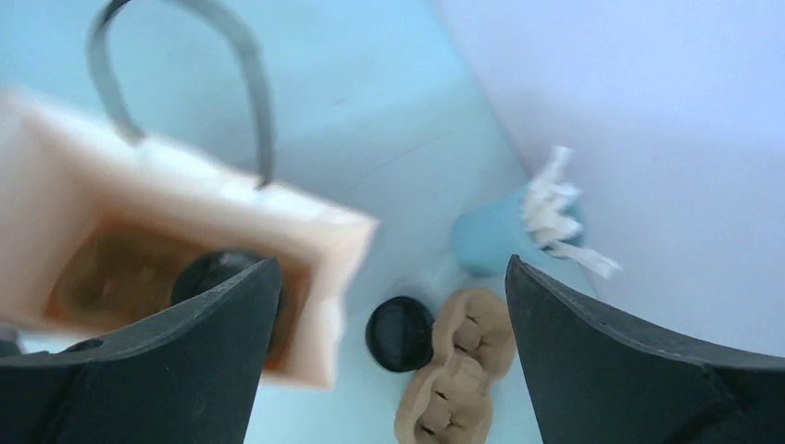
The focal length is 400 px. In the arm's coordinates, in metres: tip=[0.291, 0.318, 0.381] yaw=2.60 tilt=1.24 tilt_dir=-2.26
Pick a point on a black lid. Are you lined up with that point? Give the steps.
Black lid: pixel (402, 318)
Where the gripper would land, going straight down: (269, 325)
Gap right in the image ≈ 0.161 m
Gap up in the image ≈ 0.012 m
Image right, in the arm's axes = (cos(yaw), sin(yaw)) = (cos(2.60), sin(2.60)) = (-0.857, 0.516)
Image up, in the arm's axes = (-sin(yaw), cos(yaw)) = (-0.516, -0.857)
Move = gap right × image right + gap up × image up = 0.161 × (-0.857, 0.516) + 0.012 × (-0.516, -0.857) = (-0.144, 0.073) m
Target = tip + move = (0.291, 0.318) + (-0.144, 0.073) = (0.147, 0.391) m
Length of the move = √((-0.144)² + 0.073²) = 0.161 m
Lined up (within 0.02 m)? 0.161 ≥ 0.02, so no
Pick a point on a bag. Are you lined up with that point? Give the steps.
Bag: pixel (107, 187)
Where the gripper would land, going straight down: (269, 325)
Gap right in the image ≈ -0.150 m
Gap up in the image ≈ 0.092 m
Image right, in the arm's axes = (cos(yaw), sin(yaw)) = (cos(2.60), sin(2.60)) = (-0.857, 0.516)
Image up, in the arm's axes = (-sin(yaw), cos(yaw)) = (-0.516, -0.857)
Move = gap right × image right + gap up × image up = -0.150 × (-0.857, 0.516) + 0.092 × (-0.516, -0.857) = (0.081, -0.156) m
Target = tip + move = (0.291, 0.318) + (0.081, -0.156) = (0.372, 0.162) m
Length of the move = √(0.081² + (-0.156)²) = 0.176 m
Lined up (within 0.02 m)? 0.176 ≥ 0.02, so no
